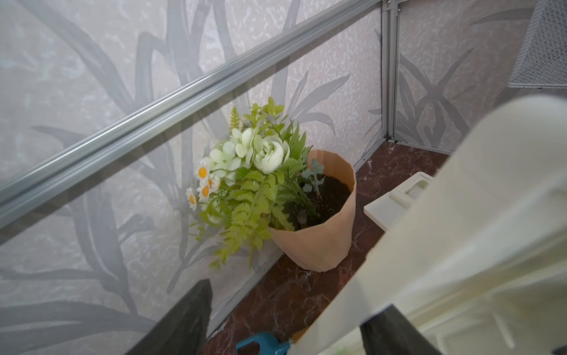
From the fingertips, the distance to the peach pot @ column 317, row 245 comes to 251 mm.
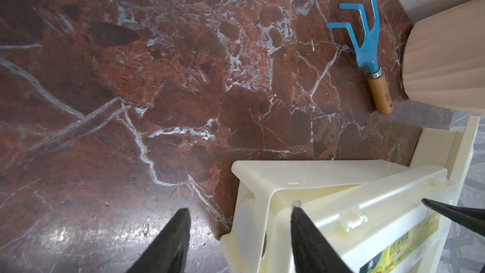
From the fingertips, the distance to the yellow-green label @ column 389, row 258 comes to 170 mm.
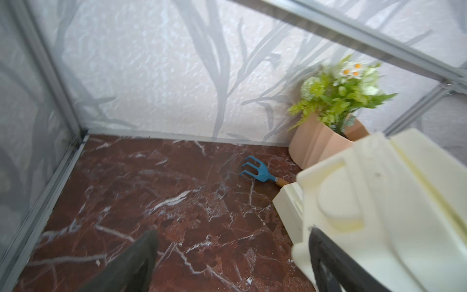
From the fingertips, the distance to the potted plant @ column 343, row 89 comes to 432 mm.
